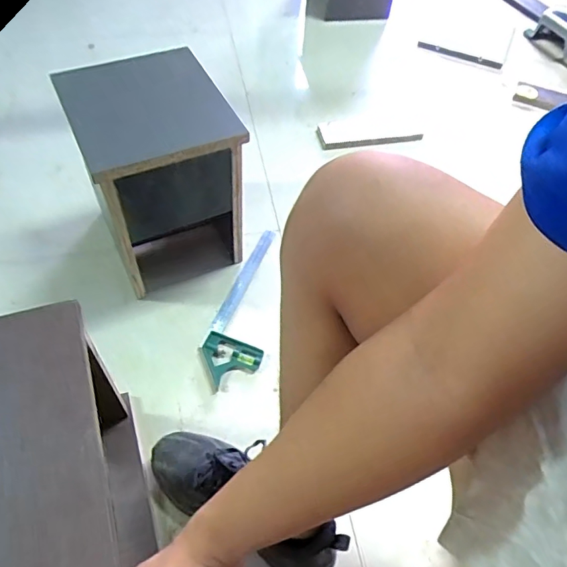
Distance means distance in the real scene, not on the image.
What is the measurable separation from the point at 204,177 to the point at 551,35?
1.42 m

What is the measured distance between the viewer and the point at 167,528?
688 mm

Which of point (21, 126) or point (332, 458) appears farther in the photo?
point (21, 126)

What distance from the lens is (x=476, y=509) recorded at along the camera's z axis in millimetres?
382

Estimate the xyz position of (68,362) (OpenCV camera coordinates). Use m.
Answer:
(-0.217, 0.080, 0.492)

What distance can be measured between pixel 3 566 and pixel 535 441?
0.41 m

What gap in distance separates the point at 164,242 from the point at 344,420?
71.0cm

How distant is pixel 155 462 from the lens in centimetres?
69.4

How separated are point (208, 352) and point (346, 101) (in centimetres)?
100.6

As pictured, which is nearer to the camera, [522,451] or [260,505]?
[522,451]

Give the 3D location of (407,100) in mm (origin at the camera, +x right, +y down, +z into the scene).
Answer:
(406, -600, 1604)

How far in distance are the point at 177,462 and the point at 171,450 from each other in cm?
2.2

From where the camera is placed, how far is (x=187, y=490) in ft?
2.20

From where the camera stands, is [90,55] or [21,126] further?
[90,55]

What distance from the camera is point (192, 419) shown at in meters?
0.79

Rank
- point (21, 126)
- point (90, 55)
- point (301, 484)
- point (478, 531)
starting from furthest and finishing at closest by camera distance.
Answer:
point (90, 55) > point (21, 126) > point (478, 531) > point (301, 484)

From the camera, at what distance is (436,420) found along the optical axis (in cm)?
28.7

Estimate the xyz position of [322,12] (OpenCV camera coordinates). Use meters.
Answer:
(0.123, -0.851, 1.532)

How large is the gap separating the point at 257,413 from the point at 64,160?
2.577 ft

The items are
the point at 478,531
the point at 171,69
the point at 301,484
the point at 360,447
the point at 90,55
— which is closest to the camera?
the point at 360,447

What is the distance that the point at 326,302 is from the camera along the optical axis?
40.6 cm

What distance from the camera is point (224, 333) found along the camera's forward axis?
2.815 ft

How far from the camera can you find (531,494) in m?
0.34
